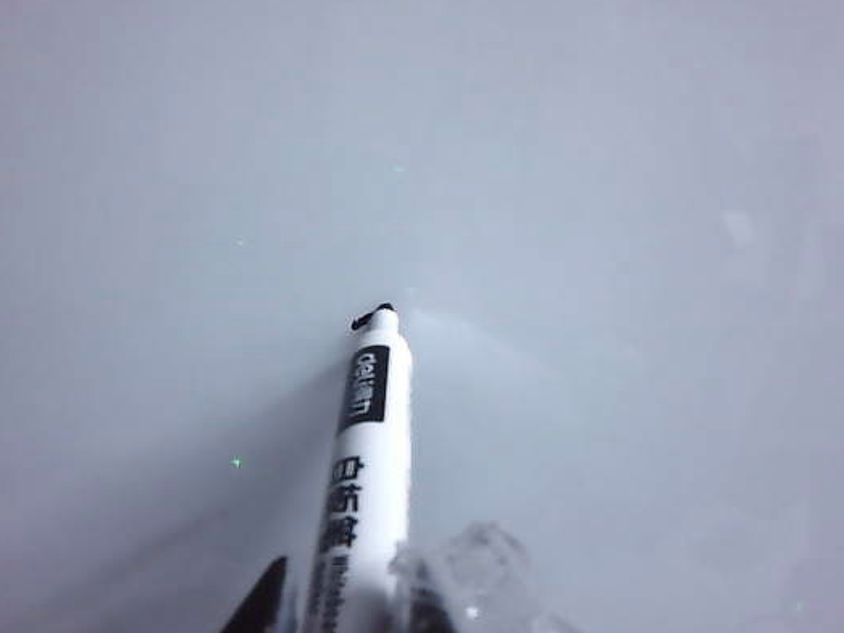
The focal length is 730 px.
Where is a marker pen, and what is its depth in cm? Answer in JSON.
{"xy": [365, 520], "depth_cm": 11.1}
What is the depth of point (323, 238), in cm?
19.2
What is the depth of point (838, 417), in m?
0.16
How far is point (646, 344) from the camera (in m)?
0.17
